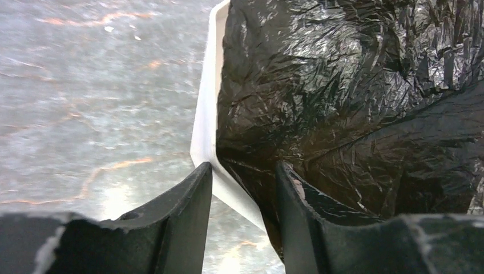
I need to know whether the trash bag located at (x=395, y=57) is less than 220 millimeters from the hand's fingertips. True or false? True
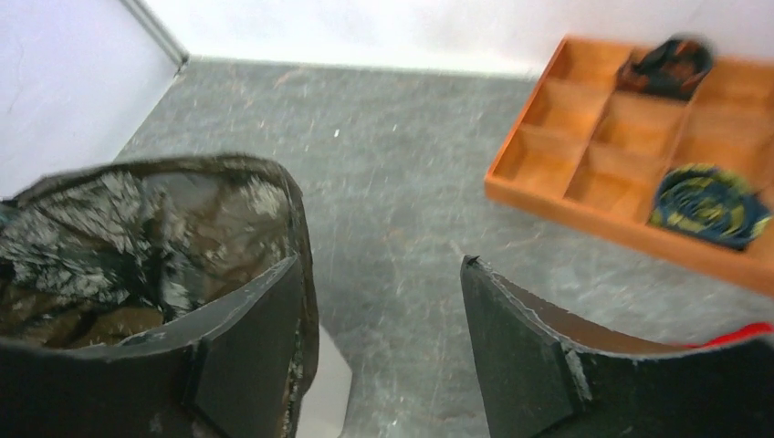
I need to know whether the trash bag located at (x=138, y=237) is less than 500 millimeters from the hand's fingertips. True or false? True
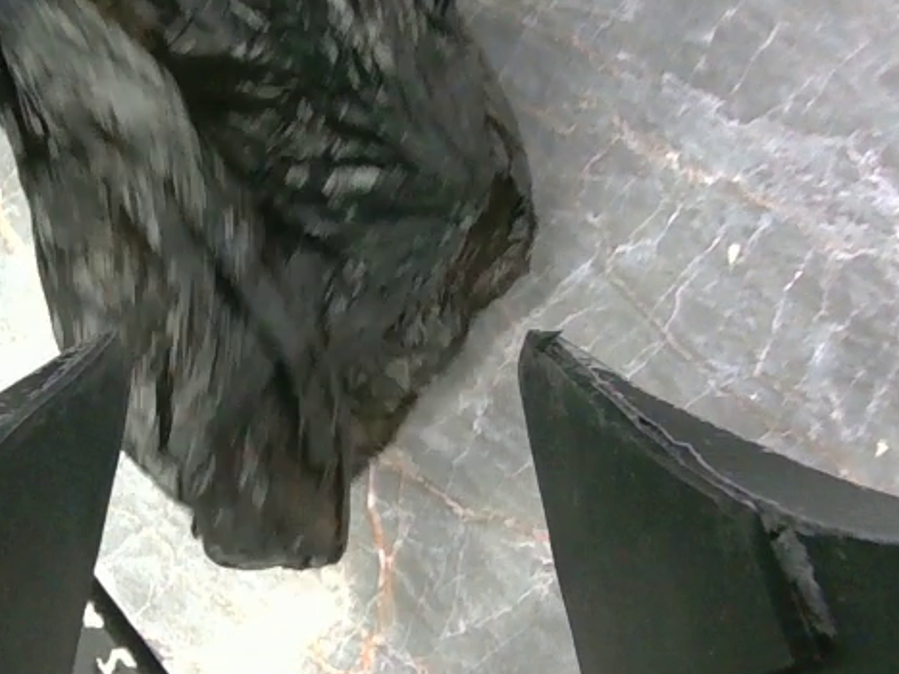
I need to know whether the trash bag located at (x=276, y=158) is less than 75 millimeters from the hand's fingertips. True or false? True
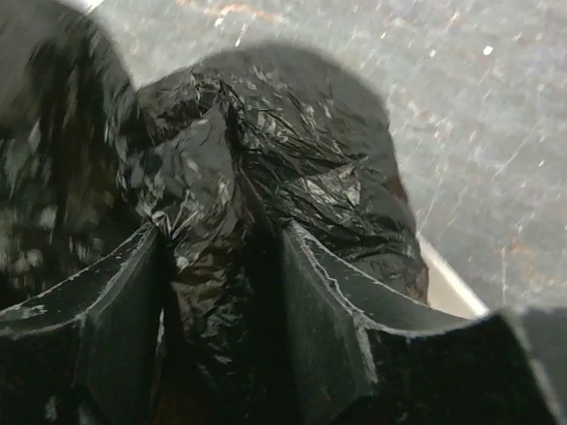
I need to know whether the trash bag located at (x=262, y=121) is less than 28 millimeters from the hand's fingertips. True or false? False
